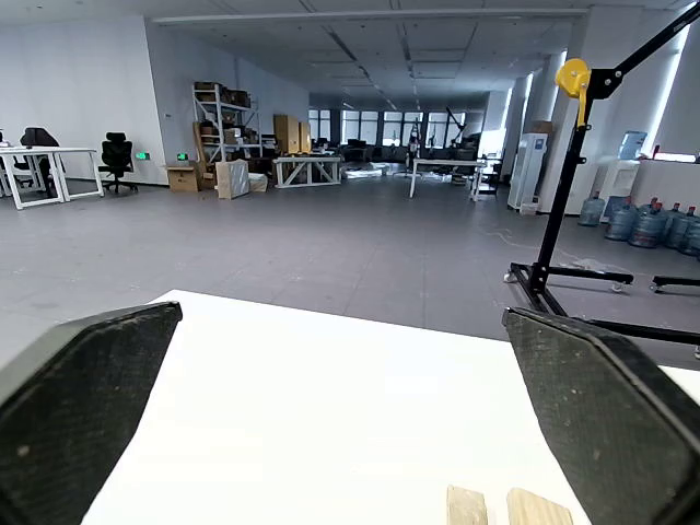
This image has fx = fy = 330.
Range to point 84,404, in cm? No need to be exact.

approx. 6 centimeters

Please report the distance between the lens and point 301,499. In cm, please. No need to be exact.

approx. 24 centimeters

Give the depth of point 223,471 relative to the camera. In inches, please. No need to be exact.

approx. 10 inches

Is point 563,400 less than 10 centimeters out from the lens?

yes

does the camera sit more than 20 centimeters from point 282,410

yes

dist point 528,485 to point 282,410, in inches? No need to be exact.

approx. 8 inches

